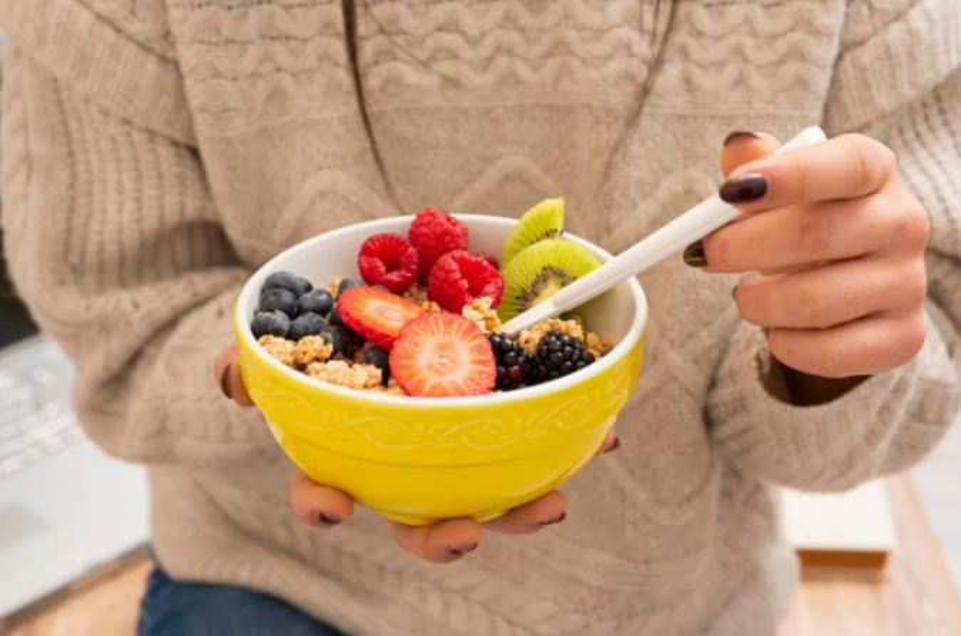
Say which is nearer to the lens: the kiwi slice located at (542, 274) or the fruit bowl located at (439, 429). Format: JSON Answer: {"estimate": "fruit bowl"}
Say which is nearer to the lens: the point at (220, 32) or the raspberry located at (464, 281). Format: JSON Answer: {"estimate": "raspberry located at (464, 281)"}
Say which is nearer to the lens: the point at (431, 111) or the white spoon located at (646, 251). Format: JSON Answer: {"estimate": "white spoon located at (646, 251)"}
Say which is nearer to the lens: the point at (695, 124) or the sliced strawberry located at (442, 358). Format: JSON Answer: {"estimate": "sliced strawberry located at (442, 358)"}
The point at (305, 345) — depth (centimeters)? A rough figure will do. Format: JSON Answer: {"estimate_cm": 43}
